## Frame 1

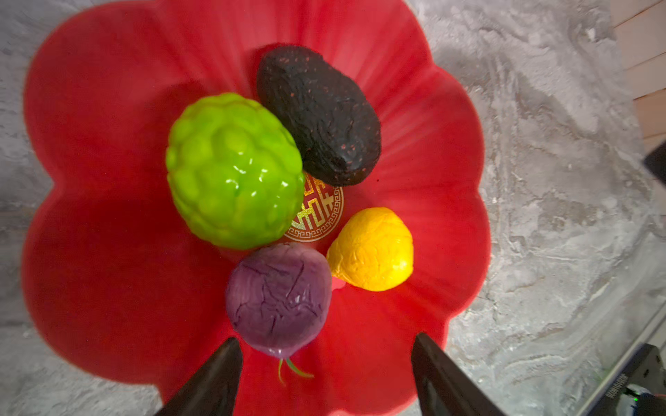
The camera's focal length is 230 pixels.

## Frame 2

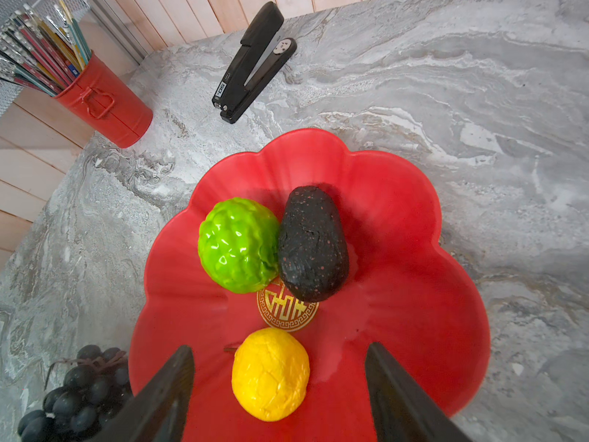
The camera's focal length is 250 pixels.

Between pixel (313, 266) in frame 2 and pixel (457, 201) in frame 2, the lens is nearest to pixel (313, 266) in frame 2.
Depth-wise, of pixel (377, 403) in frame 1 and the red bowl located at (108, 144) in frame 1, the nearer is the red bowl located at (108, 144) in frame 1.
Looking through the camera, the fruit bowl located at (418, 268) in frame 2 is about 0.169 meters away.
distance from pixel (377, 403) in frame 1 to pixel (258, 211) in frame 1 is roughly 0.119 meters
